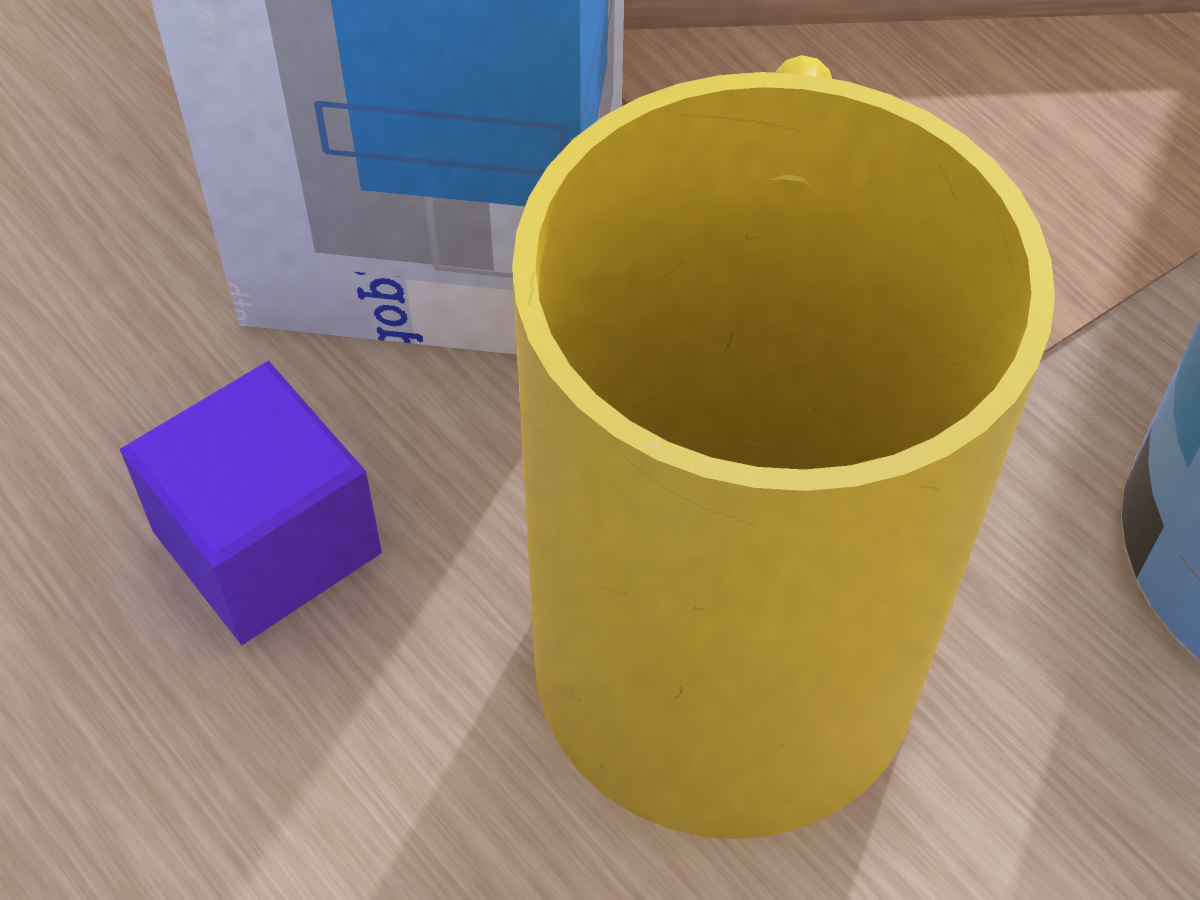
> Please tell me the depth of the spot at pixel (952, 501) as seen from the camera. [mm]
221
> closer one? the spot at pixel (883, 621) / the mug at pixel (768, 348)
spot at pixel (883, 621)
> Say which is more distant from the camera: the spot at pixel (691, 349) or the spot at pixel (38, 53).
spot at pixel (38, 53)
